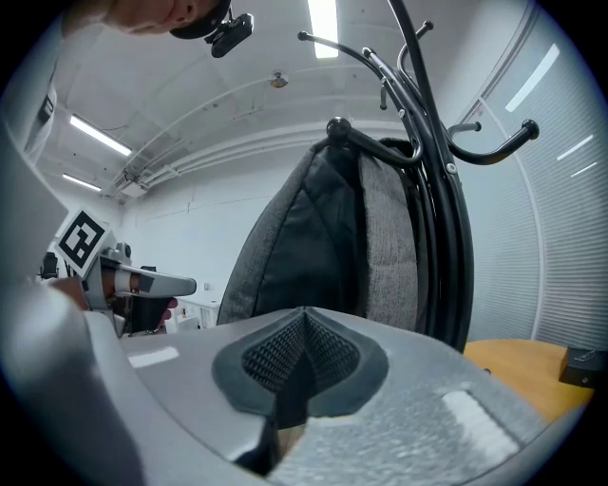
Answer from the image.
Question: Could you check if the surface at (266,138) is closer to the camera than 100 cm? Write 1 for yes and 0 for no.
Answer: 0

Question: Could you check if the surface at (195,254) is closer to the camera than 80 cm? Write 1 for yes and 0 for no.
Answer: 0

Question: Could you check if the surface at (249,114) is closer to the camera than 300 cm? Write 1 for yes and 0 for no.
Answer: 1

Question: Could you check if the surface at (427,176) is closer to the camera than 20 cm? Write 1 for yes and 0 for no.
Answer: 1

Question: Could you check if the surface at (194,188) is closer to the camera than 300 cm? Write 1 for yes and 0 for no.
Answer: 1

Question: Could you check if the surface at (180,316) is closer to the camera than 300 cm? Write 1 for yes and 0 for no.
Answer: 1

